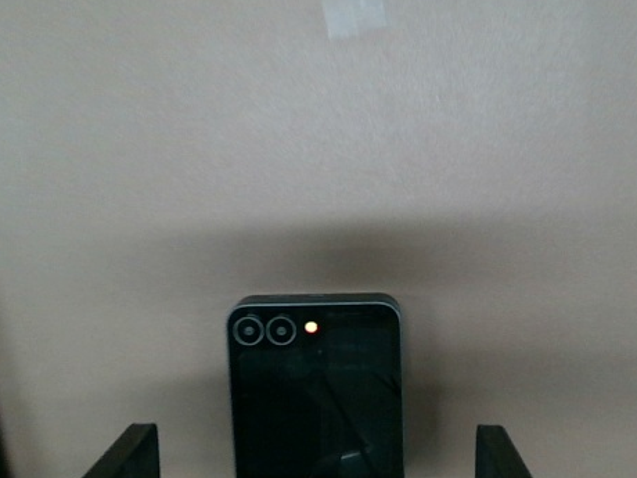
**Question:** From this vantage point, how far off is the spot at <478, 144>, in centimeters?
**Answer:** roughly 21.2 centimetres

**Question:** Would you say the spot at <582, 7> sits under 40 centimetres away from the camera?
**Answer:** yes

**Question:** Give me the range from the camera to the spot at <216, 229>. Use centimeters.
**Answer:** roughly 22.7 centimetres

